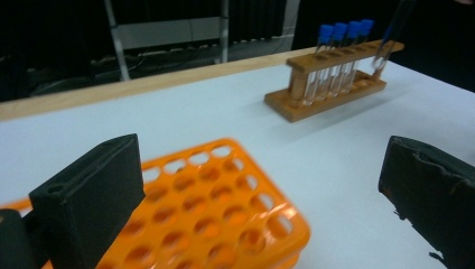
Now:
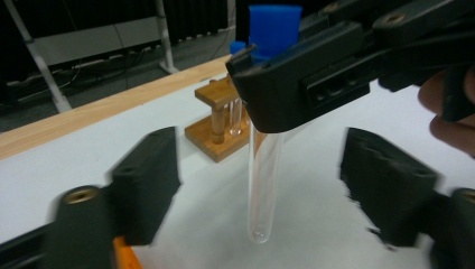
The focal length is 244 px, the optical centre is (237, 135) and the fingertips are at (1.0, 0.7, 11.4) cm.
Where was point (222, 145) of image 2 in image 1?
[298, 109]
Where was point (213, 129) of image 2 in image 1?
[292, 95]
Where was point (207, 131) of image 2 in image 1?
[285, 98]
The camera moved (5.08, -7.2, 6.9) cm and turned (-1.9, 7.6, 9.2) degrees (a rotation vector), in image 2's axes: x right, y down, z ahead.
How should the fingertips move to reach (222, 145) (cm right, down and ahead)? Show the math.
In image 1: (298, 109)
Lens distortion: small
Corrected for the turn = (298, 109) rotated by (1.9, -7.6, -9.2) degrees = (259, 95)
Shift in y = 95 - 145 = -50 px
Pixels from centre = 95 - 135 = -40 px
Depth = (focal length * move down - pixels from centre * move ahead) / shift = (244 * (-7.2) - (-40) * 6.9) / (-50) = (-1756.8 - (-276)) / (-50) = -1480.8 / (-50) = 29.6 cm
Right of the camera = (x - centre x) * depth / focal length = (222 - 237) * 29.6 / 244 = -1.8 cm
Down from the camera = (y - centre y) * depth / focal length = (145 - 135) * 29.6 / 244 = 1.2 cm
From the fingertips = (right, down, depth) - fingertips = (-1.8, 1.2, 29.6) - (1.0, 0.7, 11.4) = (-2.8, 0.5, 18.2) cm
Between the fingers? no
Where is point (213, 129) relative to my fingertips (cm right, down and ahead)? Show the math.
In image 1: (292, 95)
Lens distortion: small
Corrected for the turn = (292, 95) rotated by (1.9, -7.6, -9.2) degrees = (252, 82)
Shift in y = 82 - 129 = -47 px
Pixels from centre = 82 - 135 = -53 px
Depth = (focal length * move down - pixels from centre * move ahead) / shift = (244 * (-7.2) - (-53) * 6.9) / (-47) = (-1756.8 - (-365.7)) / (-47) = -1391.1 / (-47) = 29.6 cm
Right of the camera = (x - centre x) * depth / focal length = (213 - 237) * 29.6 / 244 = -2.9 cm
Down from the camera = (y - centre y) * depth / focal length = (129 - 135) * 29.6 / 244 = -0.7 cm
From the fingertips = (right, down, depth) - fingertips = (-2.9, -0.7, 29.6) - (1.0, 0.7, 11.4) = (-3.9, -1.4, 18.2) cm
Between the fingers? no
